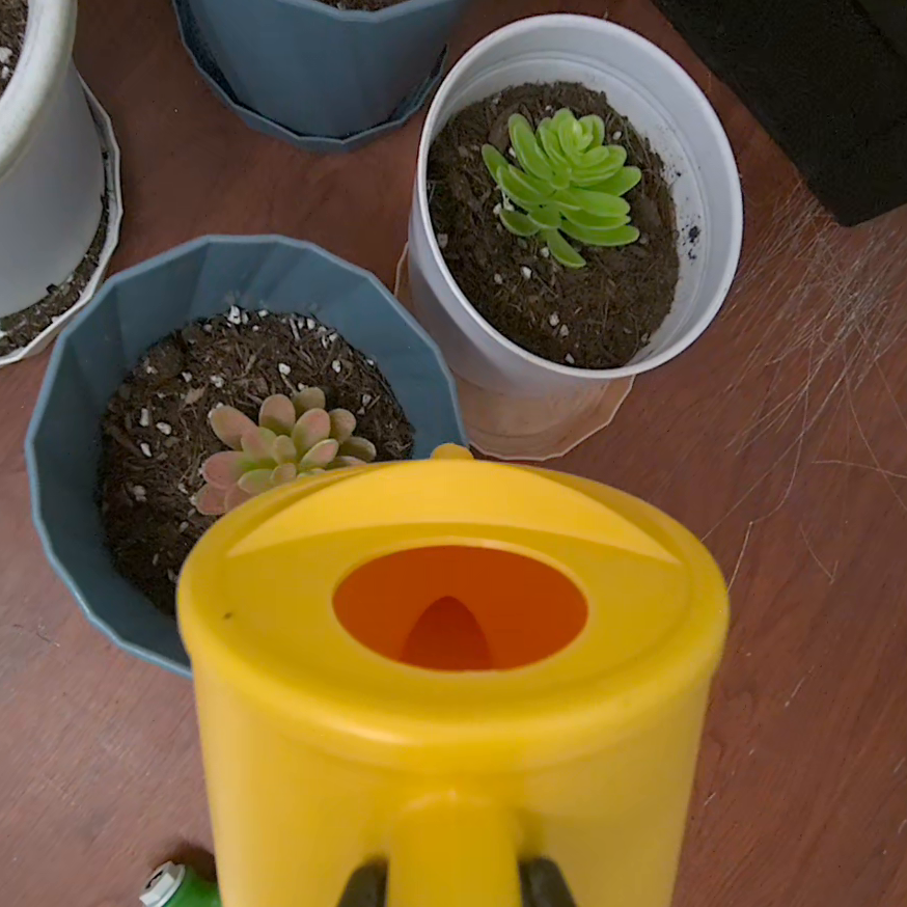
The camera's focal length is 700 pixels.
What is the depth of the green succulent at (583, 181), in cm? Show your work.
Physical size ≈ 5.5 cm
Edge pixels: (504, 201), (637, 168)
Size in pixels = √((637 − 504)² + (201 − 168)²) = 137 px
Depth = focal length × physical size / size in pixels = 700 × 5.5 / 137 = 28.1 cm
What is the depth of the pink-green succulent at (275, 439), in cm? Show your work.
Physical size ≈ 5.6 cm
Edge pixels: (203, 465), (352, 413)
Size in pixels = √((352 − 203)² + (465 − 413)²) = 158 px
Depth = focal length × physical size / size in pixels = 700 × 5.6 / 158 = 24.8 cm
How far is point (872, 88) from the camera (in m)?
0.34
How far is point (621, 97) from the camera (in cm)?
28.6
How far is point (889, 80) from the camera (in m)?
0.33
